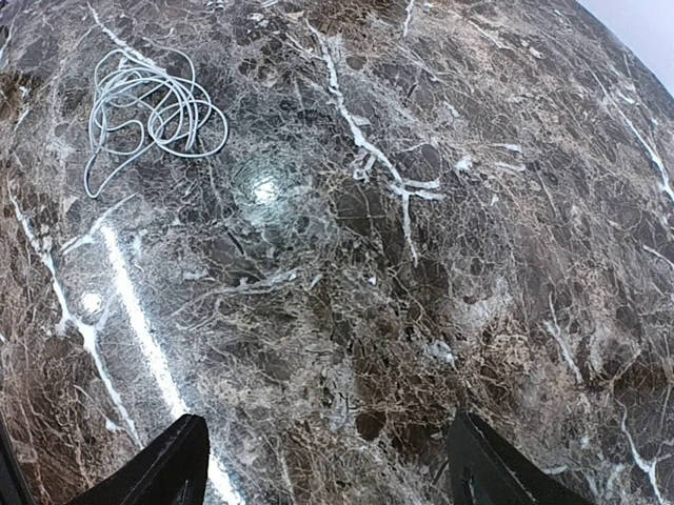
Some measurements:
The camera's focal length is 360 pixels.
Prompt: Please report the distance between the lens and the spot at <274, 455>. I need it in inches. Roughly is fine.
Response: 7 in

Prompt: Which object, the spot at <177, 448> or the spot at <68, 475>, has more distance to the camera?
Response: the spot at <68, 475>

Prompt: Estimate the distance that separates the spot at <177, 448> and the spot at <68, 475>. I need it in inches. Roughly is fine.
Response: 7 in

Prompt: What's the camera depth reading for the spot at <459, 330> in inches? Roughly is fine.
Response: 7 in

